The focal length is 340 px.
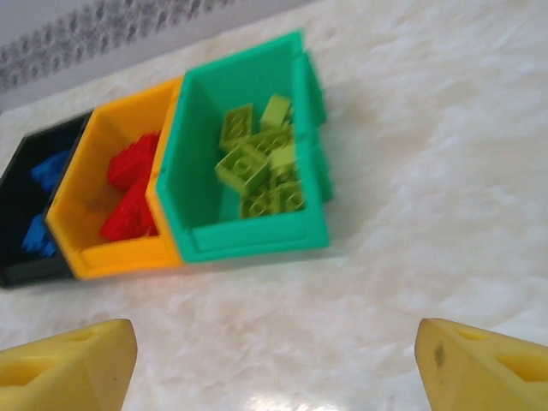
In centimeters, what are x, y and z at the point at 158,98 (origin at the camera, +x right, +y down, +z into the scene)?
(-11.6, -11.1, 33.9)

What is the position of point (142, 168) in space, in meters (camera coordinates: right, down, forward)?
(-0.130, -0.040, 0.331)

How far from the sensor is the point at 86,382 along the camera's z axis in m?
0.071

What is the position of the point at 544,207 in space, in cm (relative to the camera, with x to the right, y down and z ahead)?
(17.5, -0.1, 21.6)

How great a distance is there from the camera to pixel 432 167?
0.261 m

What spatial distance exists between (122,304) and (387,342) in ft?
0.795

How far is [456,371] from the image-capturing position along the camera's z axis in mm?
74

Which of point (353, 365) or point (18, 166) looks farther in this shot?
point (18, 166)

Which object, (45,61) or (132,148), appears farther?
(45,61)

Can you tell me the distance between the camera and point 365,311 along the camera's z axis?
22.9 centimetres

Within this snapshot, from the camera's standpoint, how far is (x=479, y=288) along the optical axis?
20.8 centimetres

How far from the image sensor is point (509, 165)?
9.37 inches

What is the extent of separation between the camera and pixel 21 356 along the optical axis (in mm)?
70

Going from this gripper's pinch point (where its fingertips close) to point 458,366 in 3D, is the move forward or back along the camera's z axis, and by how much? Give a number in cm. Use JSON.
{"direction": "back", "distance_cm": 2.0}

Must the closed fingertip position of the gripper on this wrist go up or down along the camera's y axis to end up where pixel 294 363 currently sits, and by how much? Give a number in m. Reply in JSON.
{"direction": "down", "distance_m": 0.071}

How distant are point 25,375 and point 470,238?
0.791 feet

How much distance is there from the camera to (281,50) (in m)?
0.293

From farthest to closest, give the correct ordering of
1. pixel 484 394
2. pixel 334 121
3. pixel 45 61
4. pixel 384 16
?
pixel 45 61, pixel 384 16, pixel 334 121, pixel 484 394

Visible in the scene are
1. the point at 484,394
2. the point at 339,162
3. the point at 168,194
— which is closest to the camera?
the point at 484,394

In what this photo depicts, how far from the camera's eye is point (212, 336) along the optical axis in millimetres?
266

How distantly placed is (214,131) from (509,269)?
0.273 metres

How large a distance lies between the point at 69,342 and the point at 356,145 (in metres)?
0.271

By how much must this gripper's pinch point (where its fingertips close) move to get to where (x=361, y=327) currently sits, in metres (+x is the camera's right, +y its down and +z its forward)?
(0.058, 0.044, 0.132)

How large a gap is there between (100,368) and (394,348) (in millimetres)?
185

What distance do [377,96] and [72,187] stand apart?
0.303m

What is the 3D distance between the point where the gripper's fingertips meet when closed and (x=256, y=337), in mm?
169
